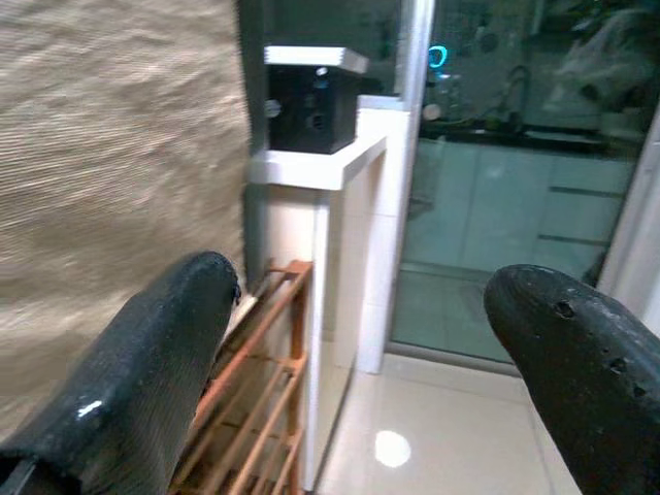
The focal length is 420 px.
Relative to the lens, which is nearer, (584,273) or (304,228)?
(304,228)

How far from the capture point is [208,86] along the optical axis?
360 millimetres

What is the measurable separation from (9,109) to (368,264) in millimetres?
955

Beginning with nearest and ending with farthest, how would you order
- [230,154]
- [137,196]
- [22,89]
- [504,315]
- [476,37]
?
[504,315], [22,89], [137,196], [230,154], [476,37]

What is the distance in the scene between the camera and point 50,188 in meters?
0.221

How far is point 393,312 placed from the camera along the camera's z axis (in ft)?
4.250

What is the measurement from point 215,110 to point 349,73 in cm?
43.5

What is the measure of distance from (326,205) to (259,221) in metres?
0.158

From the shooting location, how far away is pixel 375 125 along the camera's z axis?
1021mm

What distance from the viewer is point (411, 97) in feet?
3.454

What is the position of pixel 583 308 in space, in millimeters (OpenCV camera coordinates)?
(43, 12, 72)

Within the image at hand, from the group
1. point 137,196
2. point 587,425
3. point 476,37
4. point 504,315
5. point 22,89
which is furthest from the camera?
point 476,37

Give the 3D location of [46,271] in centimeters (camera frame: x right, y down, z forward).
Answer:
(-15.7, 1.6, 22.6)

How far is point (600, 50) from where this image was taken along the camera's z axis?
100.5cm

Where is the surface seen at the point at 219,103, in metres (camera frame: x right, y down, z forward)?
(-0.104, -0.127, 0.380)

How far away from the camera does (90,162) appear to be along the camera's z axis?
24.4cm

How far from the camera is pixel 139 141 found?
28.1 centimetres

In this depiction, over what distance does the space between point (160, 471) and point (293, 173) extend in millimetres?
576

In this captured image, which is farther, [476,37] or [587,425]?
[476,37]

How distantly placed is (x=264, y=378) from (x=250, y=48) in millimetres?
494

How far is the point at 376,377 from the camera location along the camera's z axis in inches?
47.74

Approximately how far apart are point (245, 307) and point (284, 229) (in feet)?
0.678

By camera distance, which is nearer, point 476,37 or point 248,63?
point 248,63
